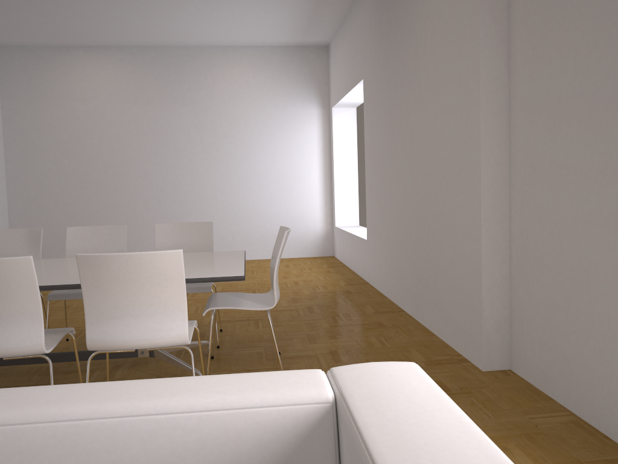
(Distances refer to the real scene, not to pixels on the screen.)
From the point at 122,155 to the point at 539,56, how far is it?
7084mm

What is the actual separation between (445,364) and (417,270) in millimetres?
1186

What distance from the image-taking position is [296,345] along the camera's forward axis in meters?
4.04

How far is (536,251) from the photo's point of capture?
304 cm

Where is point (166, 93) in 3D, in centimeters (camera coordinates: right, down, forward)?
(-229, -205, 861)

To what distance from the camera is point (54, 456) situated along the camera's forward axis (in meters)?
0.84

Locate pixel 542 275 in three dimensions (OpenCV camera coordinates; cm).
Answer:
(130, 30, 298)

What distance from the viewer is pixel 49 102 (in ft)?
27.6

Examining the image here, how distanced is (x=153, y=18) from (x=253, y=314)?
4438 millimetres

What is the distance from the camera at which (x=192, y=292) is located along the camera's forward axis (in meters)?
3.98

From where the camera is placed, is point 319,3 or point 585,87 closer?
point 585,87

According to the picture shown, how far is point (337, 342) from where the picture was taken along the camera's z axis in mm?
4085

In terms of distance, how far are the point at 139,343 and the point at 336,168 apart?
654 cm

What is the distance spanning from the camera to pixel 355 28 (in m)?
6.74

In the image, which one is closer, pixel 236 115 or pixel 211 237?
pixel 211 237

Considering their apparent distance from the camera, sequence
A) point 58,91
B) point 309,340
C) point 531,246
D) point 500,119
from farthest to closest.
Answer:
point 58,91 > point 309,340 > point 500,119 > point 531,246

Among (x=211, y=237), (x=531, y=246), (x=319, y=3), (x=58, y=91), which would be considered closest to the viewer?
(x=531, y=246)

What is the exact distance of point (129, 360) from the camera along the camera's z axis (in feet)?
12.5

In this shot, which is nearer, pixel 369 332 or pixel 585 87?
pixel 585 87

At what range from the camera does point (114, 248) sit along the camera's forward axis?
4365mm

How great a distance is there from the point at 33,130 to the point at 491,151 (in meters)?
7.54

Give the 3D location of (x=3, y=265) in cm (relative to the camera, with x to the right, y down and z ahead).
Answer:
(-135, 20, 236)

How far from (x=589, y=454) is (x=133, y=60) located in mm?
8196
